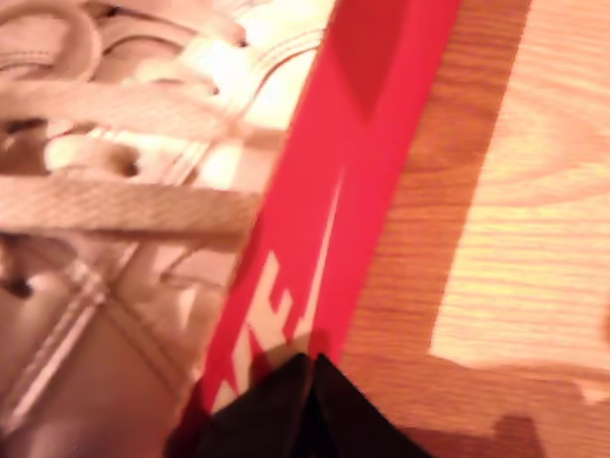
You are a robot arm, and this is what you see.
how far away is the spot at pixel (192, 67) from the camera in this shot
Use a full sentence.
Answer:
The spot at pixel (192, 67) lies at roughly 169 millimetres from the camera.
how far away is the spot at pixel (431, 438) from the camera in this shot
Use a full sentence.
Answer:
The spot at pixel (431, 438) lies at roughly 156 millimetres from the camera.
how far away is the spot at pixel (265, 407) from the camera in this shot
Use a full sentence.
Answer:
The spot at pixel (265, 407) lies at roughly 100 millimetres from the camera.
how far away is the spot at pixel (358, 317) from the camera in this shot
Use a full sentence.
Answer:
The spot at pixel (358, 317) lies at roughly 172 millimetres from the camera.
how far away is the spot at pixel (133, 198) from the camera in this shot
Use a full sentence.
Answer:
The spot at pixel (133, 198) lies at roughly 134 millimetres from the camera.
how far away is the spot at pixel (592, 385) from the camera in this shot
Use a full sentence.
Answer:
The spot at pixel (592, 385) lies at roughly 149 millimetres from the camera.
